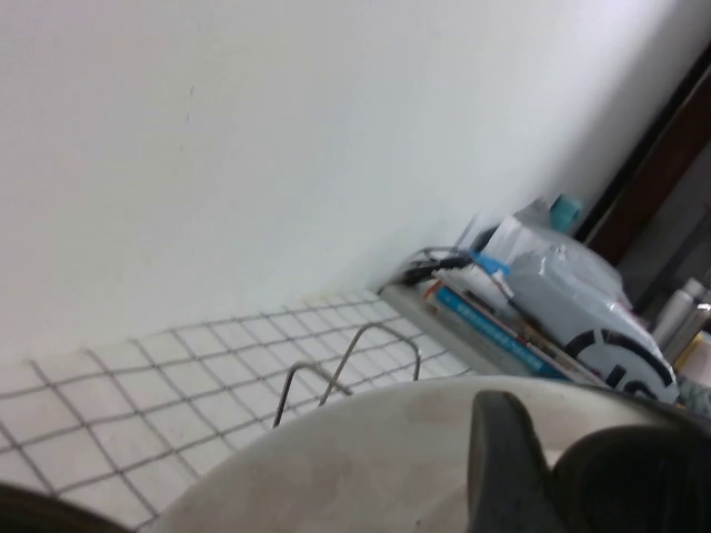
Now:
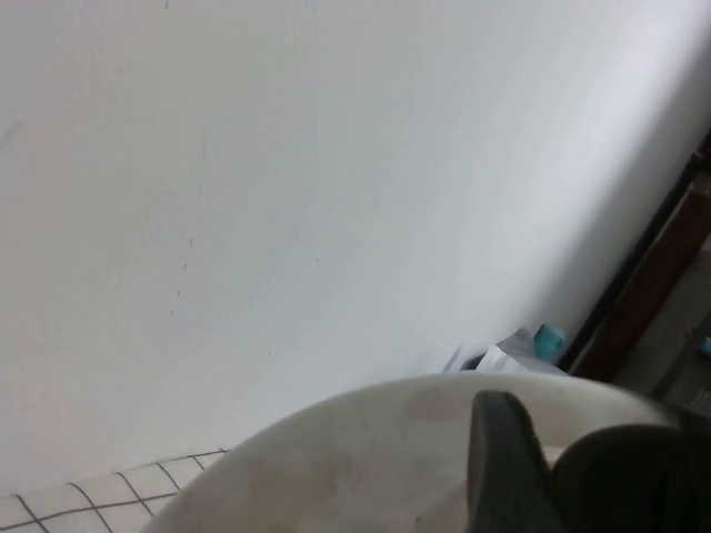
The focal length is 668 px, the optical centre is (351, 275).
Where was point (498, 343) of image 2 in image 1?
[514, 214]
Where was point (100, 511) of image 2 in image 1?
[117, 377]
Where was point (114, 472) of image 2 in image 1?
[128, 340]
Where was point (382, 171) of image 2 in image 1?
[393, 19]
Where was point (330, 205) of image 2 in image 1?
[336, 58]
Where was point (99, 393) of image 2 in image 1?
[103, 260]
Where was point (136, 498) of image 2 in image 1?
[151, 363]
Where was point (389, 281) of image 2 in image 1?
[401, 146]
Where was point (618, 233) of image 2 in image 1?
[643, 97]
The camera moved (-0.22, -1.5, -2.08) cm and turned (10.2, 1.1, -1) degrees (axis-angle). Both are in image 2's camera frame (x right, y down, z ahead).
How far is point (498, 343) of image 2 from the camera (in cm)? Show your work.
In image 1: (514, 214)
Lens distortion: small
Without the rotation = (514, 214) rotated by (-10.2, -1.1, 1) degrees = (500, 336)
Shift in y = 336 - 343 = -7 px, too small to triangulate
Estimated depth ≈ 136.3 cm
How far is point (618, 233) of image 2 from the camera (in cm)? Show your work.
In image 1: (643, 97)
Lens distortion: small
Without the rotation = (643, 97) rotated by (-10.2, -1.1, 1) degrees = (621, 226)
Shift in y = 226 - 233 = -7 px, too small to triangulate
Estimated depth ≈ 169.9 cm
